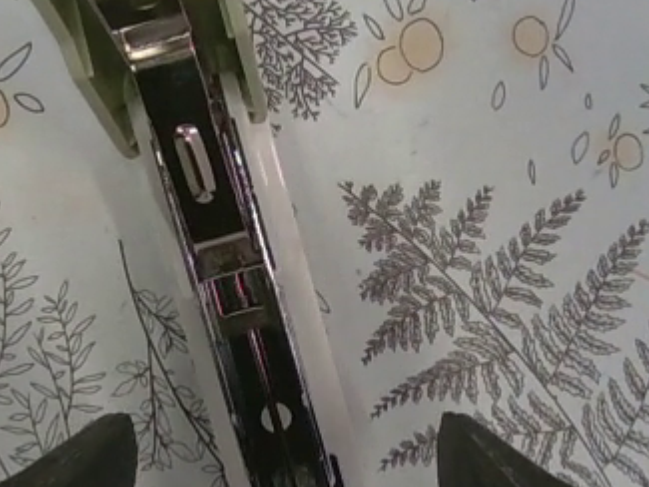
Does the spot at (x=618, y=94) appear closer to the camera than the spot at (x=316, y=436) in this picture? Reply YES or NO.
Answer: NO
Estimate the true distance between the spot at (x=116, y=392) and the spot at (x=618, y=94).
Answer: I'd say 131 millimeters.
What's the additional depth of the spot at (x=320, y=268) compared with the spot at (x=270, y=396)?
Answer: 23 millimeters, approximately.
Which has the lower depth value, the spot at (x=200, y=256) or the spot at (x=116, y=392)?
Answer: The spot at (x=200, y=256) is the nearer one.
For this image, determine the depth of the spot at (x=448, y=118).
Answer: Estimated at 178 millimeters.
